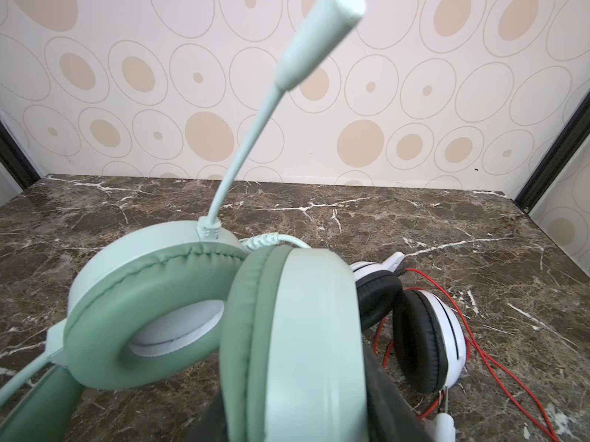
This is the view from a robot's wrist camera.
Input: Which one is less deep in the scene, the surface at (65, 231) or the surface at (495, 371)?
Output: surface at (495, 371)
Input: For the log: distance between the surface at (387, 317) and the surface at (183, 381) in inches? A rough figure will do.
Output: 11
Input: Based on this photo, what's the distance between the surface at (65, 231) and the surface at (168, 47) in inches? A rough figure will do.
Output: 14
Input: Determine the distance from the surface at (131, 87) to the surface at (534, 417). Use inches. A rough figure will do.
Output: 31
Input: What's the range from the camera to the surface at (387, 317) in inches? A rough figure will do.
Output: 14
